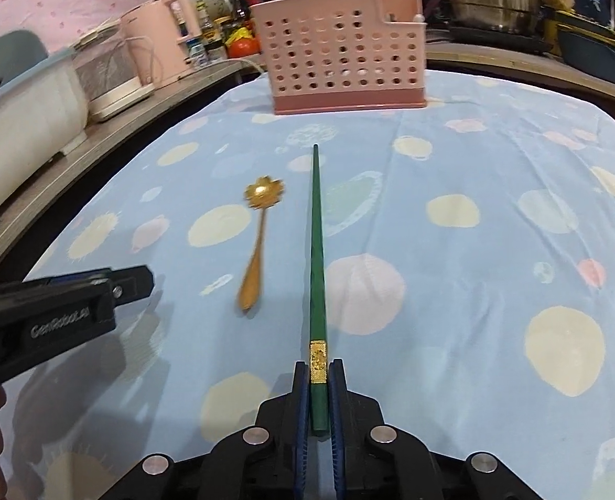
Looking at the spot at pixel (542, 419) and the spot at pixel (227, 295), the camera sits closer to the spot at pixel (542, 419).
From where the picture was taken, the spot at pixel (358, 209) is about 204 millimeters away.
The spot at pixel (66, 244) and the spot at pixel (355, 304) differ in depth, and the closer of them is the spot at pixel (355, 304).
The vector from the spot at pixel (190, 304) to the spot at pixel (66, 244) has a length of 214 millimeters.
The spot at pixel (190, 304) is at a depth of 173 millimeters.
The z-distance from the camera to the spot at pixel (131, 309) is 180 millimeters.
